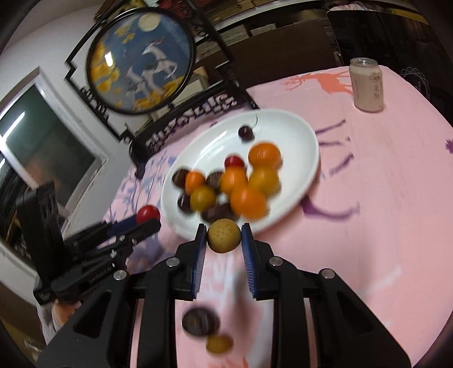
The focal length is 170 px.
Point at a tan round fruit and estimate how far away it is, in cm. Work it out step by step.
Position in the image: (224, 235)
Edges: (224, 218), (224, 253)
Size in pixels = 253 - 218 = 35 px
Actual size ≈ 2.5 cm
Distance from the camera = focal length · actual size / size in pixels = 170 · 2.5 / 35 = 12.1 cm
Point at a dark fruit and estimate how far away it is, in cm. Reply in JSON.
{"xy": [200, 321], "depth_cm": 13.4}
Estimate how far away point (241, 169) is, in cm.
21.6
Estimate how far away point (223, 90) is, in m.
0.40
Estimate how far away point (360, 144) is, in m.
0.18
